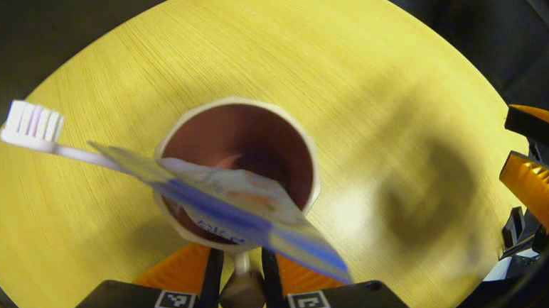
Comparing how far the surface at (152, 248) and the surface at (160, 99) are from the camera, the nearer is the surface at (152, 248).
The estimated depth of the surface at (244, 13) from the camera is 254 millimeters.
Checking the surface at (276, 28) against the surface at (112, 111), the farther from the camera turns out to be the surface at (276, 28).
Going straight from the surface at (276, 28) to the surface at (244, 13) covers 56 millimeters.
The surface at (343, 53) appears at a camera distance of 241 millimeters.
The Euclidean distance from the surface at (112, 111) to the surface at (343, 53) measures 283 millimeters.
